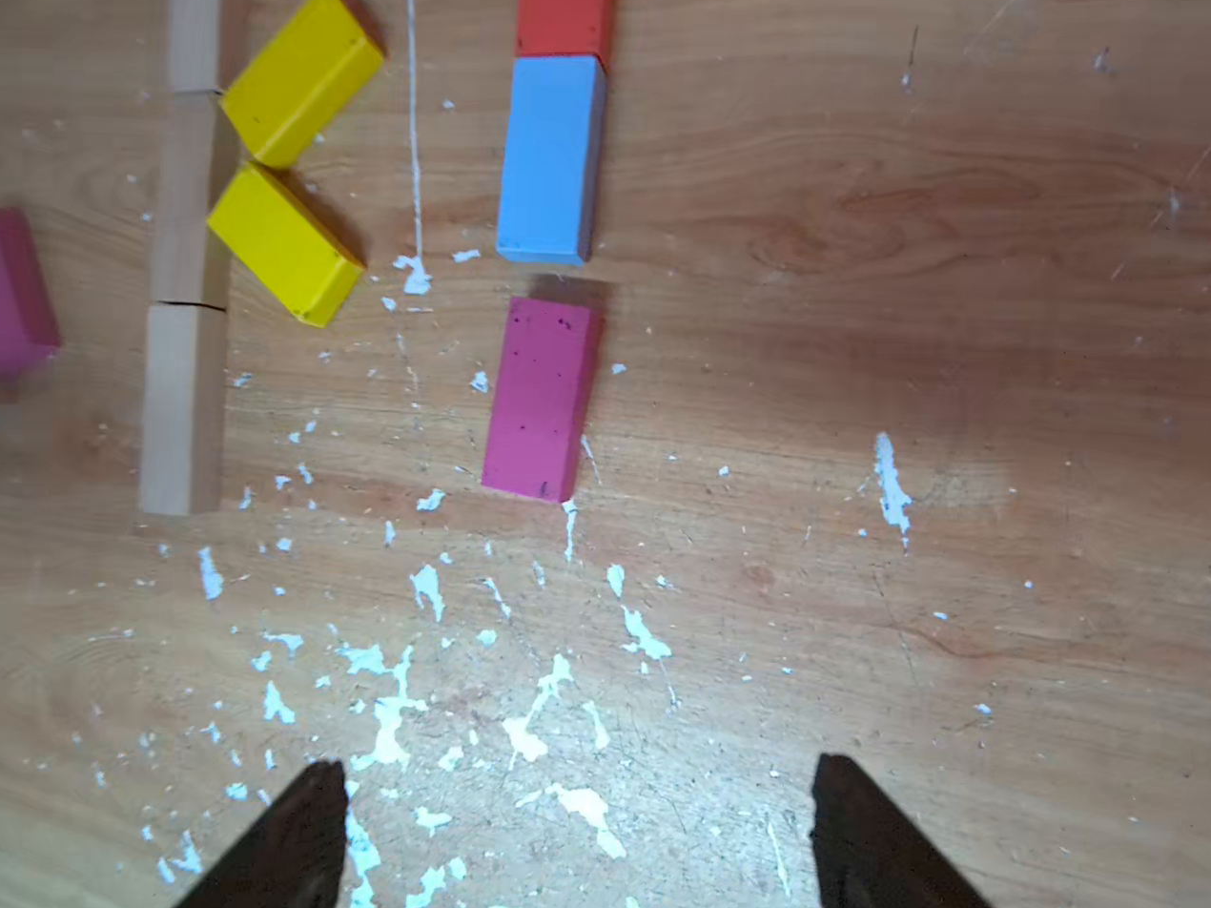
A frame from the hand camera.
### Let me know the depth of the blue block near 560,88. Report lengths in cm.
21.2

### width check, the blue block near 560,88 vs 6 centimeters: is it wider
(Y/N)
N.

### Could you tell me the width of the magenta block near 547,354, in cm?
3.1

